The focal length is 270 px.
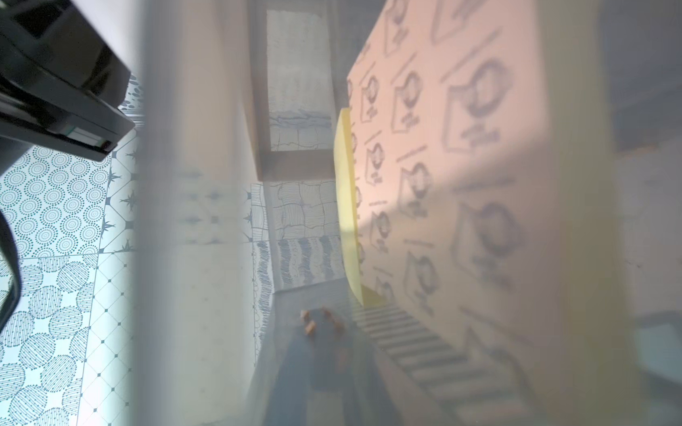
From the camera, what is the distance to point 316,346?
0.333 ft

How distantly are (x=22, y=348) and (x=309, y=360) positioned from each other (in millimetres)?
779

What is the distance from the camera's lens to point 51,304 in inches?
21.21

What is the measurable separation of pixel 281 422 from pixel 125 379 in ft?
2.294

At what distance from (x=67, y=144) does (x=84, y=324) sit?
2.158ft

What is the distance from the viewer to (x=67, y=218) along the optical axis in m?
0.582

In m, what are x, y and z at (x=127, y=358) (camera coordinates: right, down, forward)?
(-0.453, 0.286, 0.557)

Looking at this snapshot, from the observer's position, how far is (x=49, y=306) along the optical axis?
537mm

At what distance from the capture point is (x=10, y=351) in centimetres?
50.4

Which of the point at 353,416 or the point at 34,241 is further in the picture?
the point at 34,241

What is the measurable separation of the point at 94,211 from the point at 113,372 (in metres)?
0.335

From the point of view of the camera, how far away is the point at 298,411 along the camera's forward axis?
0.068m

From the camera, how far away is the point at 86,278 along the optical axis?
0.568 metres

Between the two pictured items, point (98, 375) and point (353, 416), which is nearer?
point (353, 416)

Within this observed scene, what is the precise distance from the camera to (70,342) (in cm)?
53.5

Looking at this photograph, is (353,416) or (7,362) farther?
(7,362)

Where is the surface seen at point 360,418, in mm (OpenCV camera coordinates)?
(4, 45, 67)

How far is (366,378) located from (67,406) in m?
0.747

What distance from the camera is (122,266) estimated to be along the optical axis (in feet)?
1.948

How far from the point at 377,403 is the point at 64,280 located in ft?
2.544

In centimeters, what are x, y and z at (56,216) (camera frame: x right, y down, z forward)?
(-65.3, 0.7, 57.7)

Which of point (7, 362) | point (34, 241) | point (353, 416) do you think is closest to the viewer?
point (353, 416)

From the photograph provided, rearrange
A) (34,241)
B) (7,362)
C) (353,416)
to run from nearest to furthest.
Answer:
1. (353,416)
2. (7,362)
3. (34,241)
